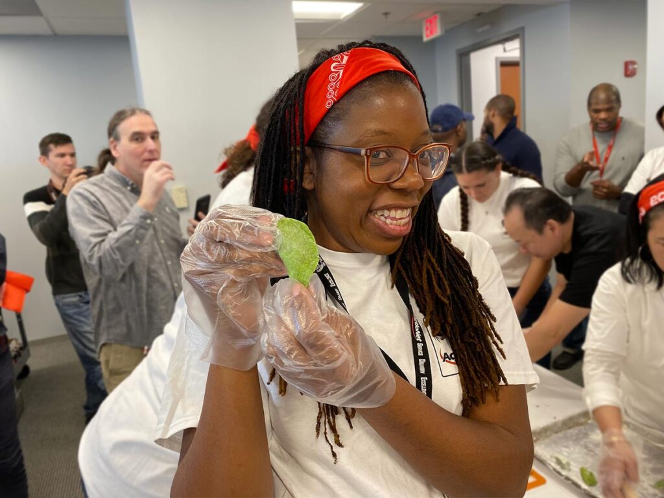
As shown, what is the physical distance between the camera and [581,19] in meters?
4.30

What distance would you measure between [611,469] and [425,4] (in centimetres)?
413

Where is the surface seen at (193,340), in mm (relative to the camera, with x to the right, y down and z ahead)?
(-193, 128, 713)

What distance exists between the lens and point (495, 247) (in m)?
2.50

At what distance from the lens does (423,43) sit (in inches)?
234

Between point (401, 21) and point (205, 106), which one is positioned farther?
point (401, 21)

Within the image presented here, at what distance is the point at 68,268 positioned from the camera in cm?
290

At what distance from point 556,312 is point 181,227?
7.38 ft

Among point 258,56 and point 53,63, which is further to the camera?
point 53,63

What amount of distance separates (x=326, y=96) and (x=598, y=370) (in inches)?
46.5

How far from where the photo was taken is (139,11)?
2.83 metres

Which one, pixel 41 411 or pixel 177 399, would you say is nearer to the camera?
pixel 177 399

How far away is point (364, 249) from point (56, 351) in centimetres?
427

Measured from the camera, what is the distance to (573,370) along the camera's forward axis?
129 inches

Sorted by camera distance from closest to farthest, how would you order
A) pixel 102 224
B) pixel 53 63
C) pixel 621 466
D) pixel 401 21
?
pixel 621 466
pixel 102 224
pixel 53 63
pixel 401 21

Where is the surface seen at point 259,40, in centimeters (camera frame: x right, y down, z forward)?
(-44, -127, 311)

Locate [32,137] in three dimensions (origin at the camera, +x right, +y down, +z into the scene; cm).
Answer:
(-240, -90, 409)

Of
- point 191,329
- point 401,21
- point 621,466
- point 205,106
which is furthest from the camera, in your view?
point 401,21

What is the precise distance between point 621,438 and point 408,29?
507cm

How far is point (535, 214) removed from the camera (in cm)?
203

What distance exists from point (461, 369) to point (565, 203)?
4.99 ft

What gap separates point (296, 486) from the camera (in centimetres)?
75

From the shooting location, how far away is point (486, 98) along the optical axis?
594cm
